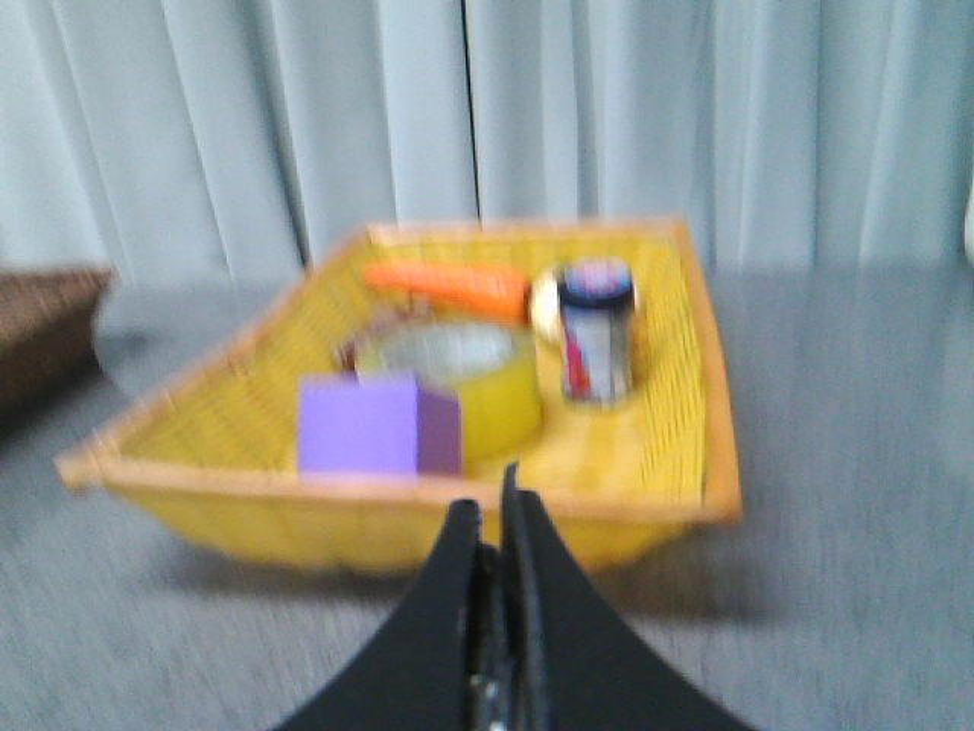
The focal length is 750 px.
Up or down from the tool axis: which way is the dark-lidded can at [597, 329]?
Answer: down
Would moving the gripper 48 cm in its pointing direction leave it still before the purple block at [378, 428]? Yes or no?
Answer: no
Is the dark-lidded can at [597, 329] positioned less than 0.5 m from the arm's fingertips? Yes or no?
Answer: yes
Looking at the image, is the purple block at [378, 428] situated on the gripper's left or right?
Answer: left
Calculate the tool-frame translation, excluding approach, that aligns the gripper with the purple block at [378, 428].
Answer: 5.0 cm left, 7.7 cm down
